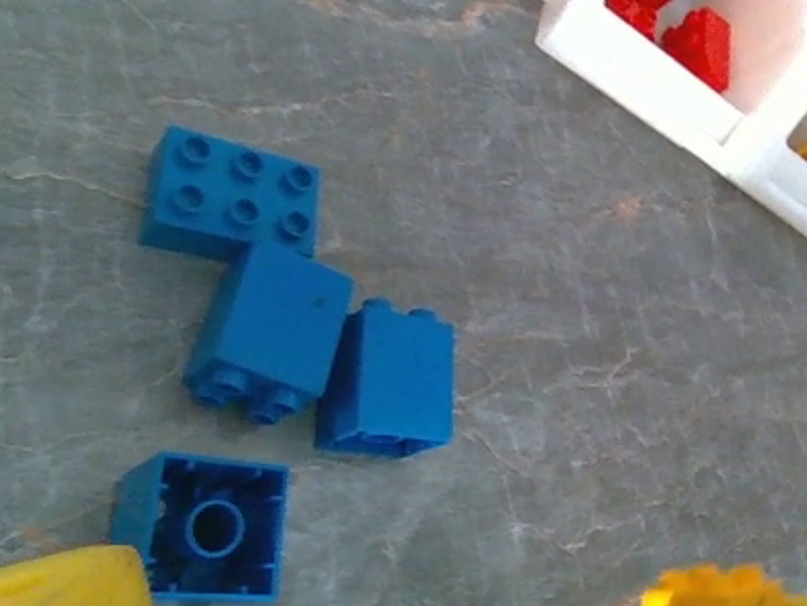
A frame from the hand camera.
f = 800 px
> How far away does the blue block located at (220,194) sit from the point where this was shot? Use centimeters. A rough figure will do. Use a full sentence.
From where the picture was taken, the blue block located at (220,194) is about 24 centimetres away.
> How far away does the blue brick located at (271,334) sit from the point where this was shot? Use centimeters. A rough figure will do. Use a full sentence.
From where the picture was taken, the blue brick located at (271,334) is about 22 centimetres away.
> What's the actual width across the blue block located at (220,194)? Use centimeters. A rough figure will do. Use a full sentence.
The span of the blue block located at (220,194) from edge to edge is 5 centimetres.
